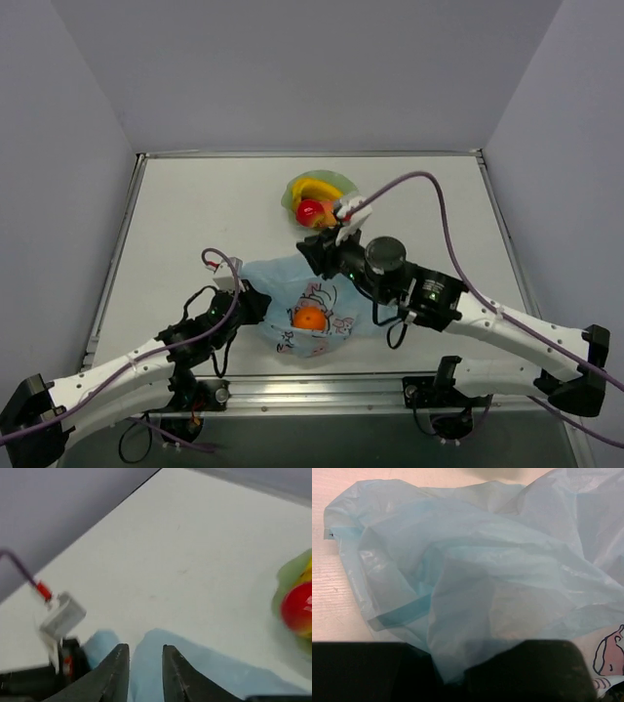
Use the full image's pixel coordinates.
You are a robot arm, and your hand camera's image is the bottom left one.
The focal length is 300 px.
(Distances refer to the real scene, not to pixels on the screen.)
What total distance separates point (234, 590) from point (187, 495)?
0.991ft

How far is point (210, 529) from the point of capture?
0.652m

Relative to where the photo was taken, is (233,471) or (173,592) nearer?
(173,592)

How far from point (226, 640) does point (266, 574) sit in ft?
0.501

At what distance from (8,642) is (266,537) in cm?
55.1

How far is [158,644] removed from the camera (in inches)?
19.88

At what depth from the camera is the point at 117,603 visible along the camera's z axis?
0.577m

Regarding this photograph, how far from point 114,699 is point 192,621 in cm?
44.3

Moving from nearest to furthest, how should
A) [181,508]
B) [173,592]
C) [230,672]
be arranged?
[230,672], [173,592], [181,508]

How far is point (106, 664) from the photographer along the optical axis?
4.33 inches

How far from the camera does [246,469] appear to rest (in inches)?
29.14

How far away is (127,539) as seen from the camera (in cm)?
68.1

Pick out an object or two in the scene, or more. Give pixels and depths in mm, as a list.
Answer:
- bag [224, 670]: 452 mm

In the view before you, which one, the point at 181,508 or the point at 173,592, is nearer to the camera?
the point at 173,592

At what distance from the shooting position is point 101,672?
101 millimetres

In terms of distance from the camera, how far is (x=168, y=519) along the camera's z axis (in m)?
0.697

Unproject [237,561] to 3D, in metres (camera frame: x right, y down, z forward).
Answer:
(0.156, -0.043, 0.582)

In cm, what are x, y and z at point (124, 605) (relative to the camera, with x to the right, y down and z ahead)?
(-6.0, 4.0, 56.9)
